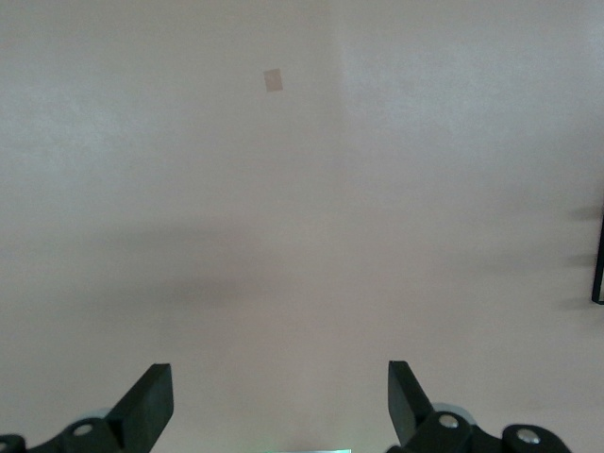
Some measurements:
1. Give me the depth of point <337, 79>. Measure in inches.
20.9 in
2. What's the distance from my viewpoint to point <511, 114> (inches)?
21.4 in
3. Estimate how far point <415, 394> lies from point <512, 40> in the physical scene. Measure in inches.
22.9 in
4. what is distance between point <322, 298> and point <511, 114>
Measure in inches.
15.9 in
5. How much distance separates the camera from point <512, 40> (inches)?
20.5 in
